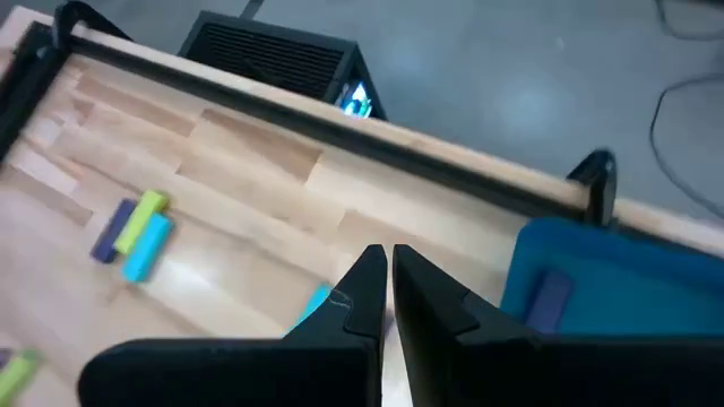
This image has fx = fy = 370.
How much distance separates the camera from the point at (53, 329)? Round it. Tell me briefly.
The z-distance from the camera to the point at (53, 329) is 42 centimetres.
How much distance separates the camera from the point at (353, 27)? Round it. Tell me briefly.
The z-distance from the camera to the point at (353, 27) is 148 centimetres.
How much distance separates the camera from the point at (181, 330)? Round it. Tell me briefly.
The z-distance from the camera to the point at (181, 330) is 38 centimetres.
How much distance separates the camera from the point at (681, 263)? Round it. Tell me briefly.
The z-distance from the camera to the point at (681, 263) is 25 centimetres.
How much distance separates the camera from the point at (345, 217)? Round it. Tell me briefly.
The z-distance from the camera to the point at (345, 217) is 37 centimetres.
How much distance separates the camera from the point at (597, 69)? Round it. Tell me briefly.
The z-distance from the camera to the point at (597, 69) is 118 centimetres.
